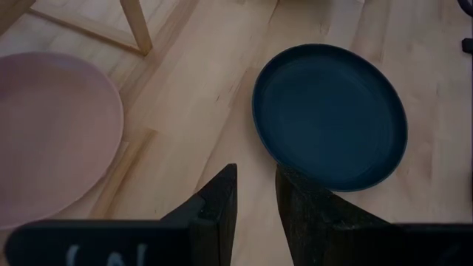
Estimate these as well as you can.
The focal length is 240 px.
**Which thirds line would the dark teal plate at [330, 122] have to cross the centre of the frame to reach: left or right?**
Left

**Suppose a robot drags the pink plate at [61, 109] a little to the left. Relative to the image, is that toward the centre or away from the centre?**
Away from the centre

